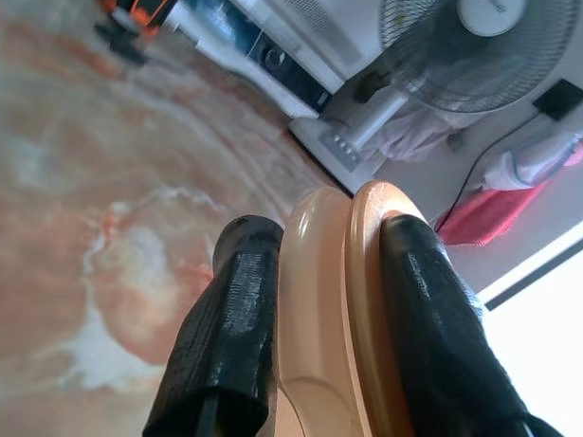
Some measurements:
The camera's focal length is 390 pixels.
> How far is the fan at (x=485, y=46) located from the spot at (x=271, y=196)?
Roughly 587 millimeters.
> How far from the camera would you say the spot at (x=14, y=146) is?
Roughly 231 millimeters.
